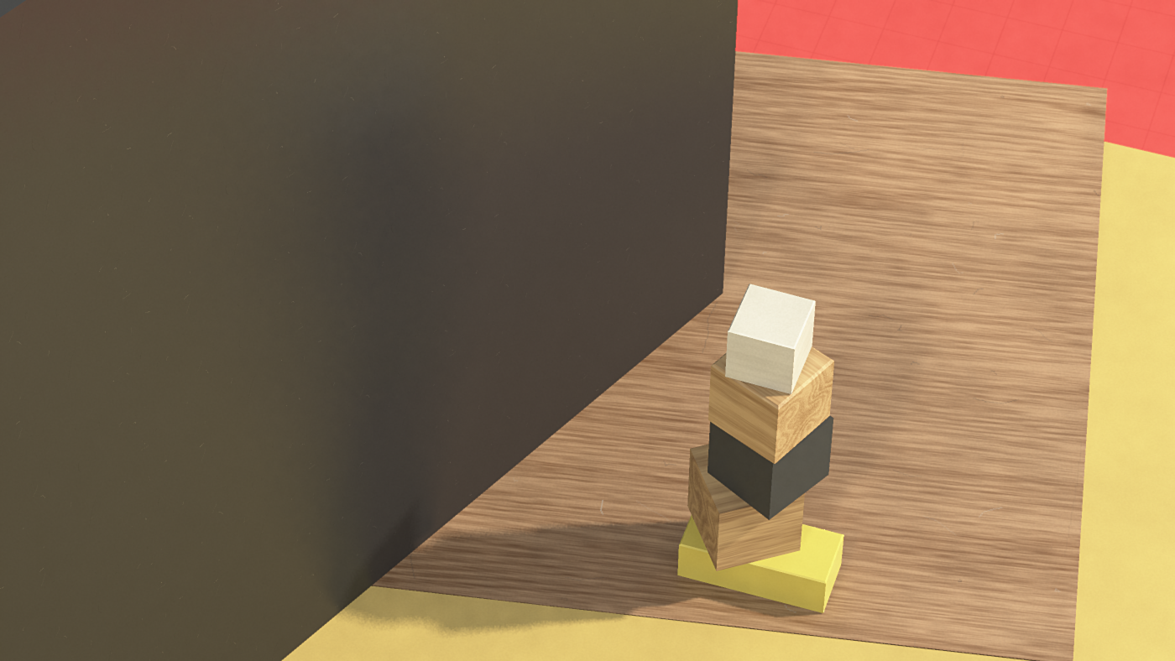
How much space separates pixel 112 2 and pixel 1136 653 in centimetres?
51.4

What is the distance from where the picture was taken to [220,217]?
1.213 m

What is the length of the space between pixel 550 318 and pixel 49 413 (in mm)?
284

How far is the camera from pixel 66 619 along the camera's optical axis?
1.267m

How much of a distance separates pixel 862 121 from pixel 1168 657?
0.310 m

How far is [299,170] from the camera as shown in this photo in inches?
48.65

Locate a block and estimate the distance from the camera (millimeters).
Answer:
(771, 409), 1336 millimeters

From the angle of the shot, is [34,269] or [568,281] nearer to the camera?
[34,269]

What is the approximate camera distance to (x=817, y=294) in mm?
1534

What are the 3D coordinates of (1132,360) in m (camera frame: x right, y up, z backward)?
(0.224, -0.012, -1.511)

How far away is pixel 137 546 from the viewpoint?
127.9cm

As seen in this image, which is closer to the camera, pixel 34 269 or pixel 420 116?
pixel 34 269

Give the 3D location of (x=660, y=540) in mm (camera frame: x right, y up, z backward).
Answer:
(28, -82, -1443)

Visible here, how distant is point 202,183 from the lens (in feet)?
3.921

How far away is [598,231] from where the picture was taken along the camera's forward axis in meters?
1.421

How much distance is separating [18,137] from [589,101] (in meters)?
0.311

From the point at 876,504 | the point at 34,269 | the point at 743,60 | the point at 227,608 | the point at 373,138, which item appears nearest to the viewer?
the point at 34,269

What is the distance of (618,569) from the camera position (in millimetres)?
1433
